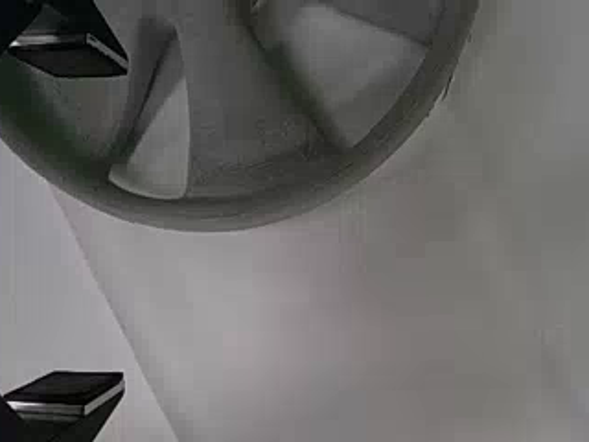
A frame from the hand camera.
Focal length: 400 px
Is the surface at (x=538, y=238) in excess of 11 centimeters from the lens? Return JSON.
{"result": true}
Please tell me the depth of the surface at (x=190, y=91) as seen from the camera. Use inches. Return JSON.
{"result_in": 8.8}
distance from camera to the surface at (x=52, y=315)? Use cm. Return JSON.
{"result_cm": 27.6}
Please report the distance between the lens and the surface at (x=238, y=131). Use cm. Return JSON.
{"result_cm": 22.4}
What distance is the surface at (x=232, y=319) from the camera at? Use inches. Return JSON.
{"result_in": 9.9}
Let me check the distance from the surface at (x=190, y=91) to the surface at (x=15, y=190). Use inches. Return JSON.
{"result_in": 5.8}
